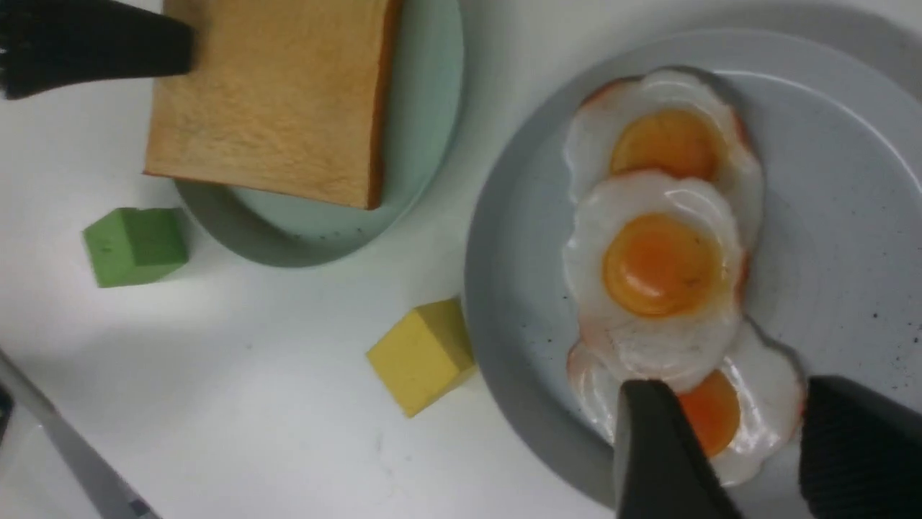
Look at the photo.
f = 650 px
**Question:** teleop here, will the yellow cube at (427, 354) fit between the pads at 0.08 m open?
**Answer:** Yes

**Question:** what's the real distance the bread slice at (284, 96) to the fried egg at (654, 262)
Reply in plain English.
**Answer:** Looks like 0.183 m.

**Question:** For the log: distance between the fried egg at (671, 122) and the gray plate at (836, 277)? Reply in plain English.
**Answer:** It comes to 0.083 m.

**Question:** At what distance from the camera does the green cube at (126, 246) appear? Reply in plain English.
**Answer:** I'd say 0.348 m.

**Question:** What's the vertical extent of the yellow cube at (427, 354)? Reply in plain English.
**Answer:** I'd say 0.036 m.

